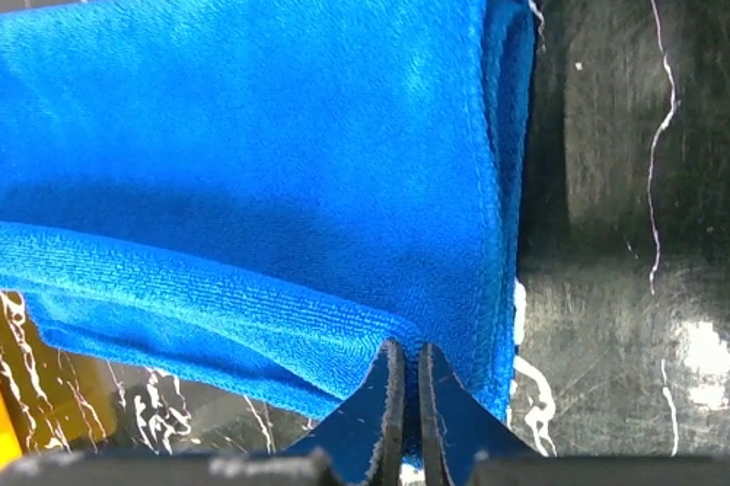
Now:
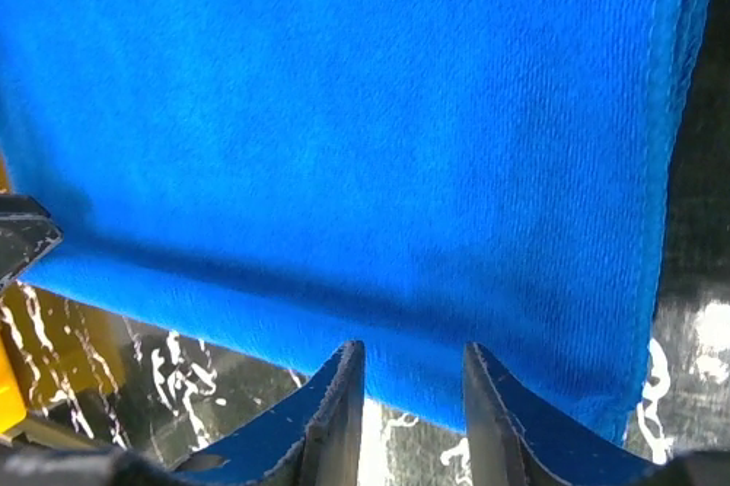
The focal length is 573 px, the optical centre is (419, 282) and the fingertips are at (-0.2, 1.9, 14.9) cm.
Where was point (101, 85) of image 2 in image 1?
[73, 152]
